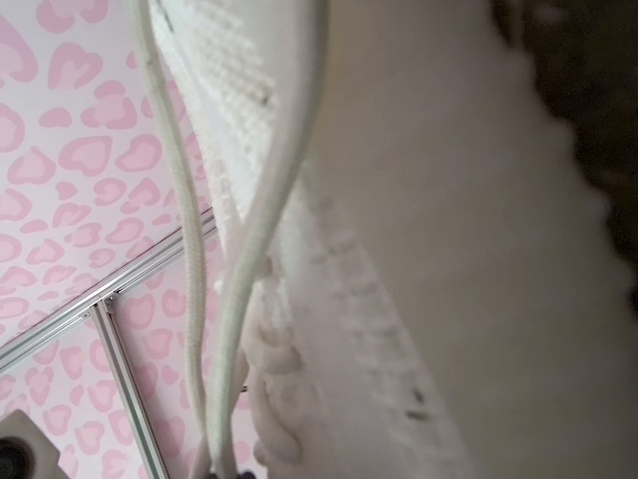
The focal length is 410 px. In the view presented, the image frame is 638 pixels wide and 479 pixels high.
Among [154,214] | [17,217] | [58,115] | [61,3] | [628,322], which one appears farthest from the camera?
[154,214]

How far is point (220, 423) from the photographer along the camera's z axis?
88 millimetres

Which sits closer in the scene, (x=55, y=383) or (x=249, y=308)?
(x=249, y=308)

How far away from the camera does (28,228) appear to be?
54.2 cm

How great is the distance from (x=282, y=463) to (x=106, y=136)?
0.532 meters

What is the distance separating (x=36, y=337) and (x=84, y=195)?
36.9cm

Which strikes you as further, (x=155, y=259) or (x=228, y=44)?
(x=155, y=259)

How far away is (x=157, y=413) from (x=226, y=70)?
76.8 centimetres

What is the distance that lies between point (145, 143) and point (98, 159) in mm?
68

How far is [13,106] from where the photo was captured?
40.1cm

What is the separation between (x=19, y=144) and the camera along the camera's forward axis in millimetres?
438

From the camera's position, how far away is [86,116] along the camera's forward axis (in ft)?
1.532

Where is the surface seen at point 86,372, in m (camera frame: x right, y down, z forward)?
(-0.460, 0.247, 0.722)

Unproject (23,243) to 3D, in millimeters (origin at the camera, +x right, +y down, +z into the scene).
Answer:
(-459, 5, 557)

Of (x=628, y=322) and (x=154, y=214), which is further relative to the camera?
(x=154, y=214)

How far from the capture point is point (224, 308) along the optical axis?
78 millimetres

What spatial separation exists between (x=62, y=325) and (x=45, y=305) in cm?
5.3

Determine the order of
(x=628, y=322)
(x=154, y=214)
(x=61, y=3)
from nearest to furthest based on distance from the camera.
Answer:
(x=628, y=322), (x=61, y=3), (x=154, y=214)

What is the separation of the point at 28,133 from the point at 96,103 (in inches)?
3.43

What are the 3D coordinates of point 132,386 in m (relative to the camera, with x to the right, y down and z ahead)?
(-0.344, 0.256, 0.690)

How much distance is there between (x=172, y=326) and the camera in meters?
0.750

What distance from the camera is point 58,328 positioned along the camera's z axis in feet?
2.401

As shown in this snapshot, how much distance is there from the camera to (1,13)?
33.5cm
